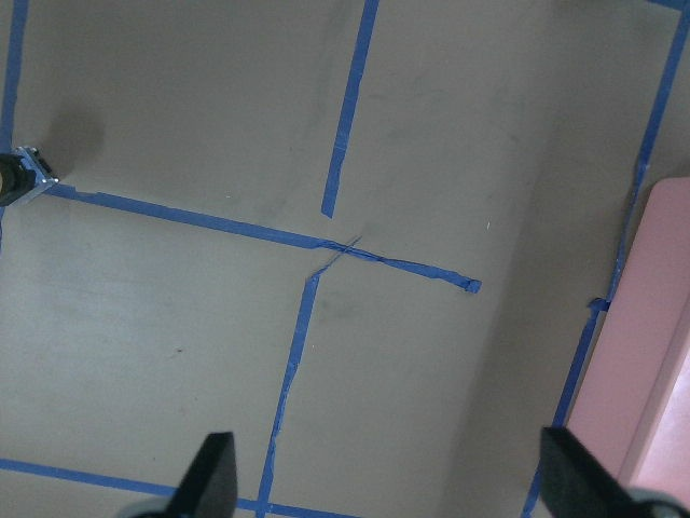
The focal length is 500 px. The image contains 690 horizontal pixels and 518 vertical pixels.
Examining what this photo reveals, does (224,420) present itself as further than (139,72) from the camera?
Yes

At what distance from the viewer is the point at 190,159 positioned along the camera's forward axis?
0.378 meters

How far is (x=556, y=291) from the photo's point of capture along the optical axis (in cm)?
41.5

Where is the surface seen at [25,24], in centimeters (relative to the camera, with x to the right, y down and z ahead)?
(-22.9, -16.9, 35.4)

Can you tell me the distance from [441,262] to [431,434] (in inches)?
5.94

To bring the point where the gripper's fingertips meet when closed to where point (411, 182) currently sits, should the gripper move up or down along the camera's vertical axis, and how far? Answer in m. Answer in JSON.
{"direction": "up", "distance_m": 0.119}

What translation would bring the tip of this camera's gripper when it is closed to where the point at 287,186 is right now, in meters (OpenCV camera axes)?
(-0.058, -0.115, 0.226)

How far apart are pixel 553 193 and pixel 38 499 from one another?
1.637 feet

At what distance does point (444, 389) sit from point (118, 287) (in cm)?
27.9

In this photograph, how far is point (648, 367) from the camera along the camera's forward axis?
351 millimetres

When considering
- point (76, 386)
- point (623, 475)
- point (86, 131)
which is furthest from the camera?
point (76, 386)

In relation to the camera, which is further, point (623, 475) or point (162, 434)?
point (162, 434)

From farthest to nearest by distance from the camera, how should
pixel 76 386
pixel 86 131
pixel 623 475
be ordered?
pixel 76 386 > pixel 86 131 > pixel 623 475

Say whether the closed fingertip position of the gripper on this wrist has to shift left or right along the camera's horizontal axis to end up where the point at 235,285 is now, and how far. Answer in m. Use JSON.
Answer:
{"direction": "left", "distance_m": 0.100}

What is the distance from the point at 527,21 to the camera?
0.373 meters

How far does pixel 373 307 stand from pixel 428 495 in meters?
0.182

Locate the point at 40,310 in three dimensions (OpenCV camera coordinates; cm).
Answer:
(-24.1, 3.9, 39.3)

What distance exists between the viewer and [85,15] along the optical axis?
355 mm

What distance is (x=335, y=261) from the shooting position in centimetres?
39.9

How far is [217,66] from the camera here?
14.45 inches

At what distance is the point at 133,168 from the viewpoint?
0.377m

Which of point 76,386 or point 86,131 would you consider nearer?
point 86,131

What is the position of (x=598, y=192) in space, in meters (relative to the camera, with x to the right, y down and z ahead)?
(0.202, -0.055, 0.401)

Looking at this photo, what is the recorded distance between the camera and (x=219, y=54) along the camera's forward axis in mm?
365

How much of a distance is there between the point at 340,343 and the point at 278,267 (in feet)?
0.266

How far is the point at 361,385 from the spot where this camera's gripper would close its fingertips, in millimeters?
264

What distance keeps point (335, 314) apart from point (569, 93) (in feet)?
0.823
